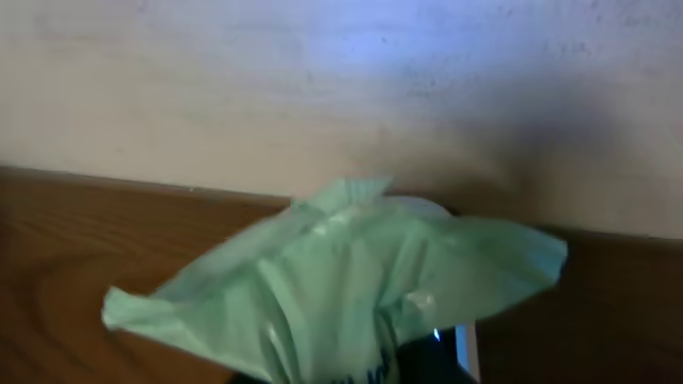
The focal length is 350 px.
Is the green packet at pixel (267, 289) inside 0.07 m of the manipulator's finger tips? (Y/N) Y.
